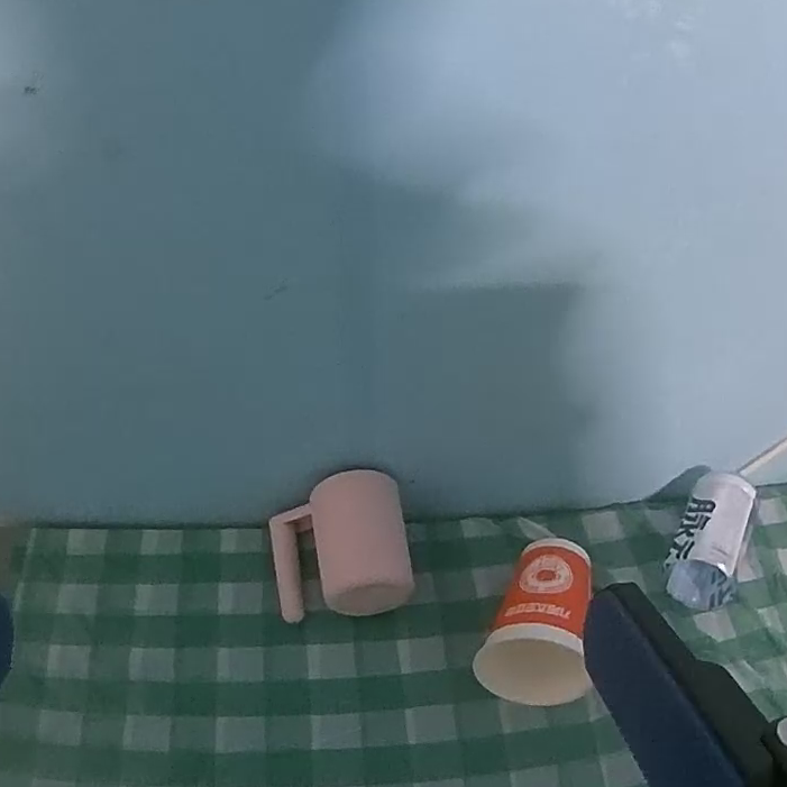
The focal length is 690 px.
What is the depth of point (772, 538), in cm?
53.0
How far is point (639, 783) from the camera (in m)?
0.397
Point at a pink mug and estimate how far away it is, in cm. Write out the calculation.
Position in the image: (351, 512)
Edge pixels: (327, 477), (350, 615)
Apparent size = sqrt((350 - 327)^2 + (615 - 477)^2) = 140 px
True size ≈ 10.9 cm
Depth = focal length * true size / apparent size = 690 * 10.9 / 140 = 53.7 cm
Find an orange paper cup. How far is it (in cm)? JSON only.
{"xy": [532, 659], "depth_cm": 43.8}
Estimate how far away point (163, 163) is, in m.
0.371
